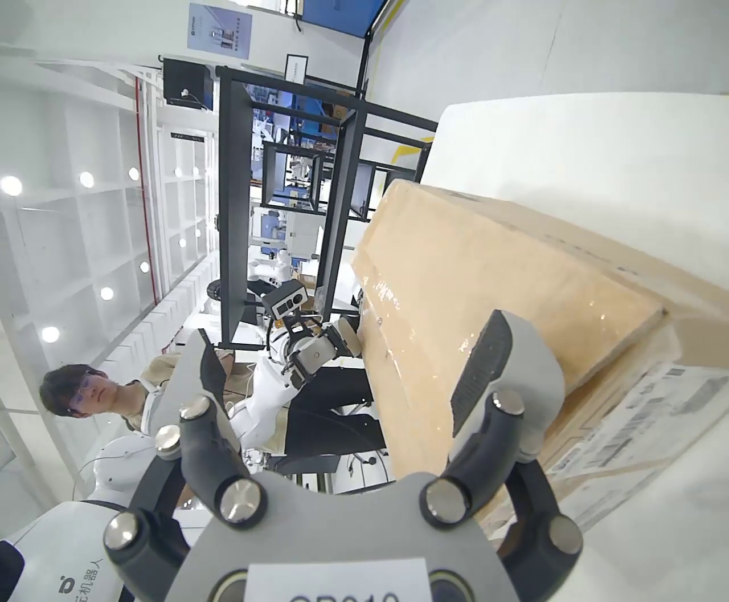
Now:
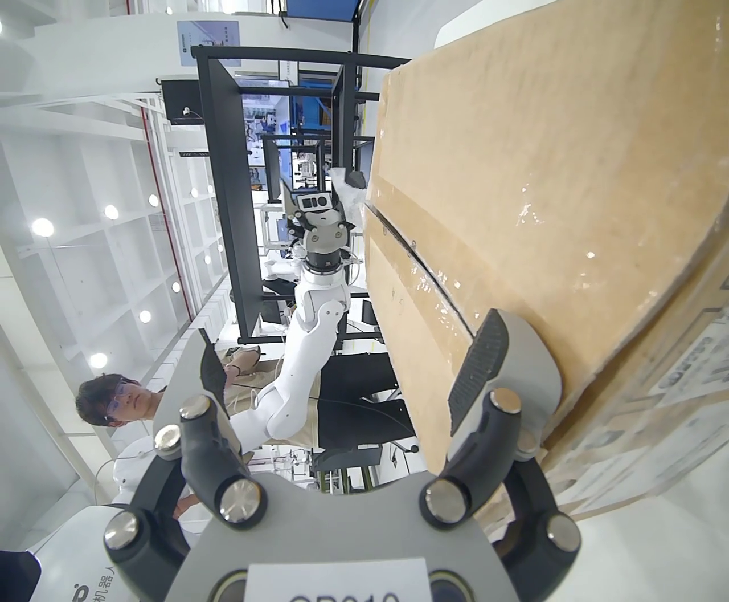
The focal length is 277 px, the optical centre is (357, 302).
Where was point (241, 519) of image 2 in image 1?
on the gripper
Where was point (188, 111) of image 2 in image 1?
[187, 93]
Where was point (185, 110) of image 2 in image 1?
[184, 92]
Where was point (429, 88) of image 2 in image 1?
[442, 219]
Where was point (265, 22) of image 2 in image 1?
[278, 21]
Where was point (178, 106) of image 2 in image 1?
[177, 87]
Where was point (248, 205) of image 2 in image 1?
[245, 213]
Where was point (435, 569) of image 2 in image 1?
on the gripper
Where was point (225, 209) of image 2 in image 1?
[226, 219]
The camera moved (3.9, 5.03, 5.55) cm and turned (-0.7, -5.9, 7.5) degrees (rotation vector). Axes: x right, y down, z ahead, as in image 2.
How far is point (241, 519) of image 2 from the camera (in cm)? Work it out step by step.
Match in image 1: it moves with the camera, so can't triangulate
Depth by eye ≈ 5.2 cm
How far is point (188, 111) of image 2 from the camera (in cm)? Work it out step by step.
Match in image 1: (187, 93)
Lens distortion: too large to triangulate
Depth by eye ≈ 276.4 cm
